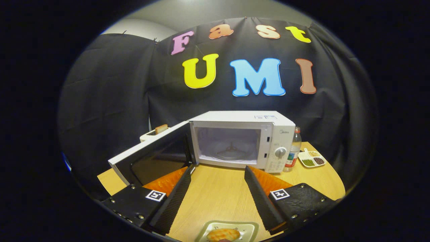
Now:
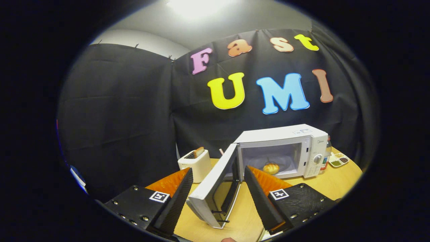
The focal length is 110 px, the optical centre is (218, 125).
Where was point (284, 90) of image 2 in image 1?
[258, 74]
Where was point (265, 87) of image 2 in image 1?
[239, 68]
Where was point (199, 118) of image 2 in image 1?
[171, 97]
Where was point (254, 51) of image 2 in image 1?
[235, 35]
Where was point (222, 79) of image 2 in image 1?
[197, 59]
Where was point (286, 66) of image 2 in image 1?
[267, 51]
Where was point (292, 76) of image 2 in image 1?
[270, 61]
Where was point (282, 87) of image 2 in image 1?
[257, 70]
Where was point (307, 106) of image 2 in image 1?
[283, 93]
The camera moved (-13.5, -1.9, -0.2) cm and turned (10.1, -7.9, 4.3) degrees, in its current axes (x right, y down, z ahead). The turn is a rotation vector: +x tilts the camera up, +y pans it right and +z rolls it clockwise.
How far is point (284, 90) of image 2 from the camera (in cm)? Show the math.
Same point in image 1: (258, 74)
Lens distortion: too large to triangulate
Depth ≈ 64.2 cm
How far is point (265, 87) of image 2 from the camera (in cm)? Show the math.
Same point in image 1: (239, 68)
Lens distortion: too large to triangulate
Depth ≈ 70.2 cm
